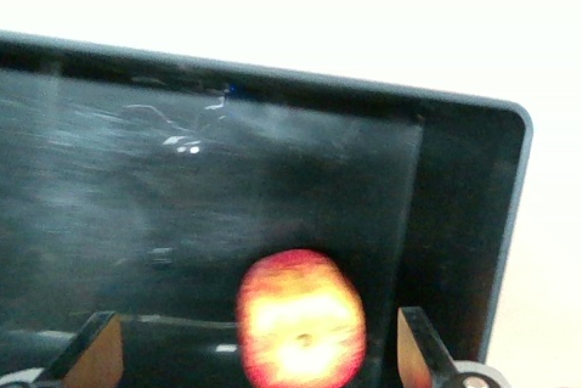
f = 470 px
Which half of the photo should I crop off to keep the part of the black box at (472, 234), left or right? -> left
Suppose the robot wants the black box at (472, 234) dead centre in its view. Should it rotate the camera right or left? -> right
